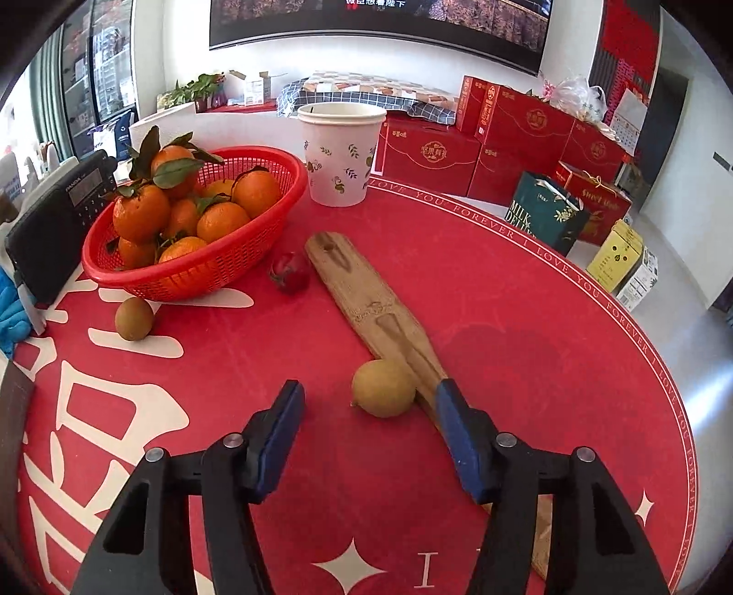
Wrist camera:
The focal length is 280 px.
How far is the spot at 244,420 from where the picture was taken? 0.116 metres.
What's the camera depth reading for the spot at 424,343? 0.143 metres.
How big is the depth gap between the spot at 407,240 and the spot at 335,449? 0.097 metres.
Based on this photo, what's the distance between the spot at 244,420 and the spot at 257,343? 0.043 metres.
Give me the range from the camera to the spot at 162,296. 0.134 metres.
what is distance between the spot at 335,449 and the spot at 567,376 0.147 metres.
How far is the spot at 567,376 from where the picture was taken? 0.146 metres.
